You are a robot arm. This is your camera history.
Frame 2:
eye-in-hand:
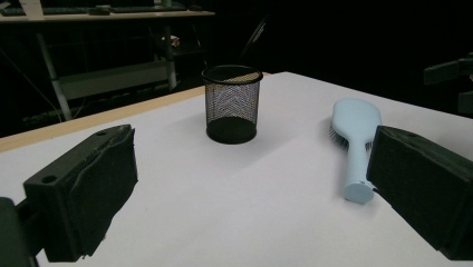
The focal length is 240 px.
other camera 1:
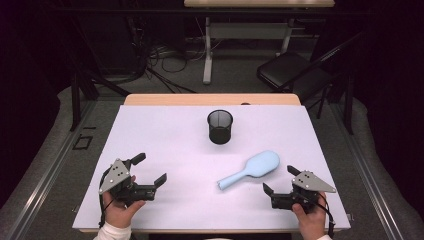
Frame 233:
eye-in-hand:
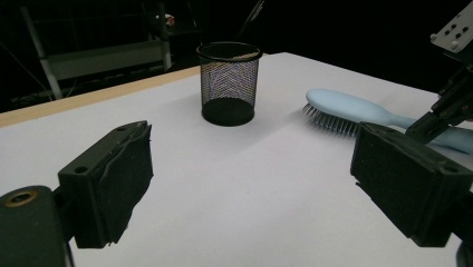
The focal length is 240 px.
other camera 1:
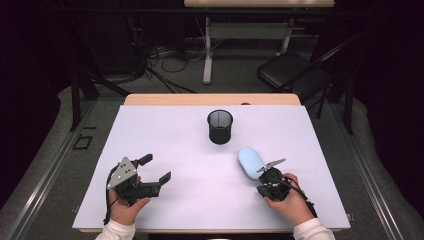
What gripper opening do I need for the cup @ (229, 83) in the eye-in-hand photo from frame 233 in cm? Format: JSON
{"answer_cm": 7.5}
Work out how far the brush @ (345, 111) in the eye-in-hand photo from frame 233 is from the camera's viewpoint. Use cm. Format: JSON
{"answer_cm": 32.8}
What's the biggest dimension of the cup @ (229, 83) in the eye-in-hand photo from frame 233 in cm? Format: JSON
{"answer_cm": 12.5}
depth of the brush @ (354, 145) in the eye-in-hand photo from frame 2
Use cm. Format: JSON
{"answer_cm": 32.0}
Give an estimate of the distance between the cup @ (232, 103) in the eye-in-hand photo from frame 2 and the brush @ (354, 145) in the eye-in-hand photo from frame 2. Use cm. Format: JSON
{"answer_cm": 17.2}
